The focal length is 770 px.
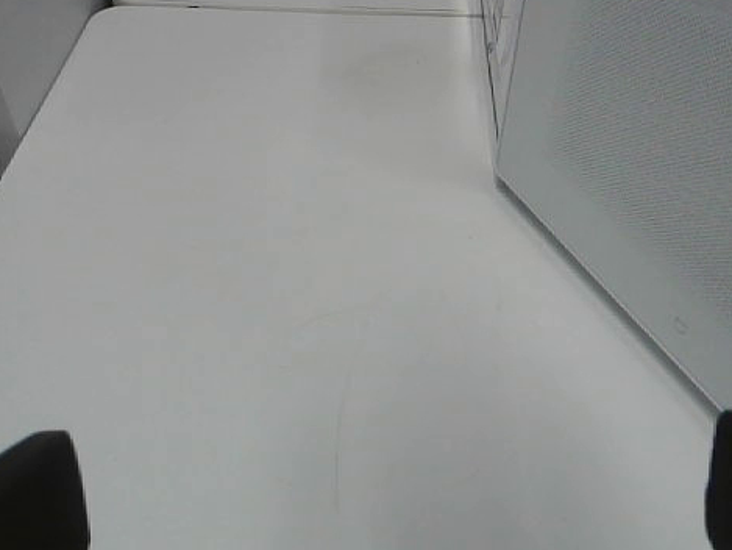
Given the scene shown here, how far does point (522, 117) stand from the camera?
48.2cm

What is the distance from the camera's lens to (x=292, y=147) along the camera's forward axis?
571 millimetres

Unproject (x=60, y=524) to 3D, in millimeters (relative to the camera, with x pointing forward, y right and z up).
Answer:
(114, -44, -36)

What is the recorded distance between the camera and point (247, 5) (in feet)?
2.315

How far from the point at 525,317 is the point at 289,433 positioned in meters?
0.157

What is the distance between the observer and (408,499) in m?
0.383

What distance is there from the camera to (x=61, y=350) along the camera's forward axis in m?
0.446

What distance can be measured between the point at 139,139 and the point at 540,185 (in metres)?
0.295

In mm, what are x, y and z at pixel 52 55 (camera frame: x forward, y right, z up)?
(621, -248, 174)

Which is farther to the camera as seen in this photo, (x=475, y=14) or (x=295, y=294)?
(x=475, y=14)

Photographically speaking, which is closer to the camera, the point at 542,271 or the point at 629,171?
the point at 629,171

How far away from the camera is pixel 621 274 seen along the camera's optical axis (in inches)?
17.51

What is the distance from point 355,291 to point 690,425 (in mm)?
205

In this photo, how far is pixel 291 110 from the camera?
60.2 cm

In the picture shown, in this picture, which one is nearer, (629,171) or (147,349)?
(629,171)

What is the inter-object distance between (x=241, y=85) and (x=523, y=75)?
25.4 centimetres

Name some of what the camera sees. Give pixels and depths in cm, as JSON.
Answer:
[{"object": "microwave", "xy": [706, 160], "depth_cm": 35.6}]

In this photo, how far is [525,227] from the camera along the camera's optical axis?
0.515 m
